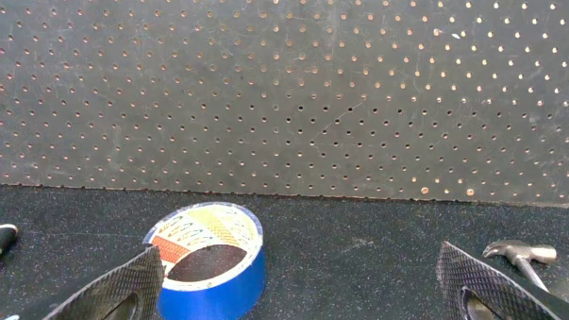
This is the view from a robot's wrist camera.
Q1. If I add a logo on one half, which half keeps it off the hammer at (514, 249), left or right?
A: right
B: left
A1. B

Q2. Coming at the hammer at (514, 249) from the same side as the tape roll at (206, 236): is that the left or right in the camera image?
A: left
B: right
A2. A

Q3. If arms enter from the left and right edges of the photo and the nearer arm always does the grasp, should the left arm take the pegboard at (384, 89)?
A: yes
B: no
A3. B

